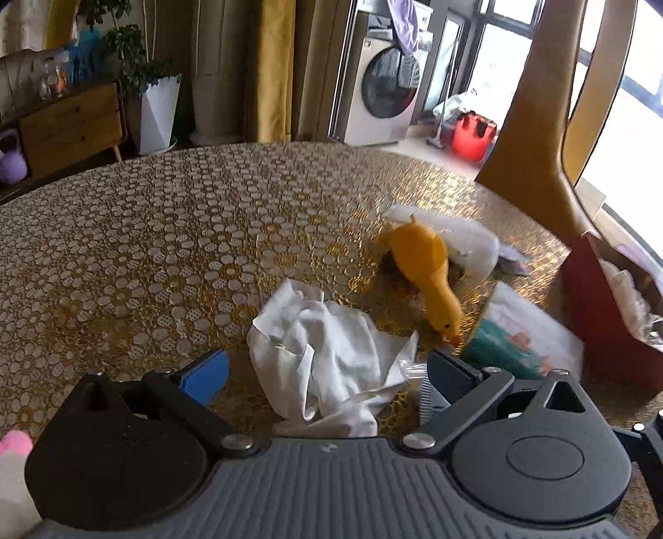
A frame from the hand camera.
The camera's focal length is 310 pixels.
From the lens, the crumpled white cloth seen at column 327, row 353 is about 18 centimetres away.
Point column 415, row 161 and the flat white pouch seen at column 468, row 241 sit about 24 centimetres from each other.
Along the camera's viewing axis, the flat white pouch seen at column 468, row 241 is 28 centimetres out.
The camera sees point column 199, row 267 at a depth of 24 centimetres.
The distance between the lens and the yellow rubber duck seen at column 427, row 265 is 24 centimetres.
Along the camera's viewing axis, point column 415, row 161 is 46 centimetres out.
